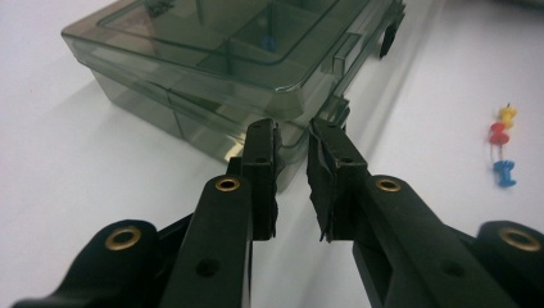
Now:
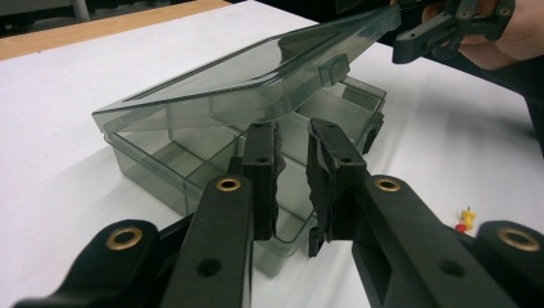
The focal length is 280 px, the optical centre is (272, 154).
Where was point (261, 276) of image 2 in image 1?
hidden
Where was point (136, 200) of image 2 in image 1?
[130, 129]
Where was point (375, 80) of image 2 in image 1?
out of view
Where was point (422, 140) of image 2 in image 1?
[452, 36]
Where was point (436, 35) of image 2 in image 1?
moved
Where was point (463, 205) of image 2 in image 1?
[502, 103]
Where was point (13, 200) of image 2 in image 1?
[3, 140]
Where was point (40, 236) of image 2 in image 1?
[36, 172]
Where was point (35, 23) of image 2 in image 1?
out of view
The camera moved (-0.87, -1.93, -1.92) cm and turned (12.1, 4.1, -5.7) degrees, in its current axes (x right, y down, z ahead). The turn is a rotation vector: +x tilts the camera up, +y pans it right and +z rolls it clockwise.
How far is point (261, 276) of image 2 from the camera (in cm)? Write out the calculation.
Match in image 1: hidden, so can't triangulate
Estimated depth ≈ 15.6 cm
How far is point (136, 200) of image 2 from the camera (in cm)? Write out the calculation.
Match in image 1: (130, 129)
Lens distortion: small
With the camera's turn undone = (130, 129) rotated by (-12.1, -4.1, 5.7) degrees = (104, 173)
Disparity in x = 104 − 136 = -32 px
Pixels from centre = 104 − 272 = -168 px
Depth = (focal length × move right − pixels from centre × move ahead) / disparity = (280 × (-0.87) − (-168) × (-1.92)) / (-32) = (-243.6 − 322.56) / (-32) = -566.16 / (-32) = 17.7 cm
